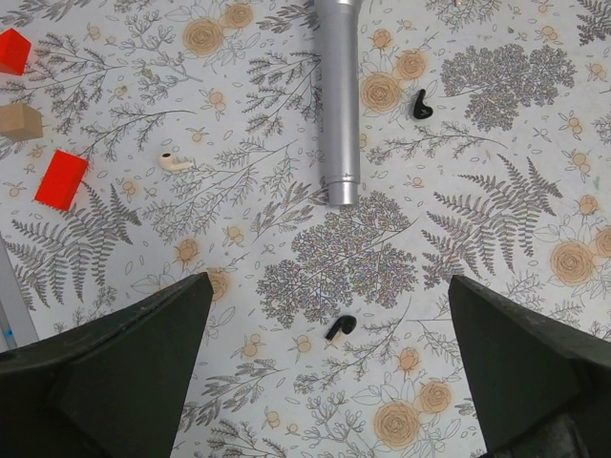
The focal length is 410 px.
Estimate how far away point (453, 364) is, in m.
0.36
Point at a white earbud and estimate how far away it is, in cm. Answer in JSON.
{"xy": [166, 161], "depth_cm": 37.2}
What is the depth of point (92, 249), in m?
0.37
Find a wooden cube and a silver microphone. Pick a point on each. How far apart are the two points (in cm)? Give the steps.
Wooden cube: pixel (17, 119), depth ≈ 36.4 cm
Silver microphone: pixel (341, 131), depth ≈ 35.8 cm
Offset across the image ≈ 29.0 cm
Depth offset = 36.4 - 35.8 = 0.6 cm
Straight-line distance = √(offset across the image² + depth offset²) = √(29.0² + 0.6²) = 29.0 cm
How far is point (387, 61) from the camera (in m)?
0.40
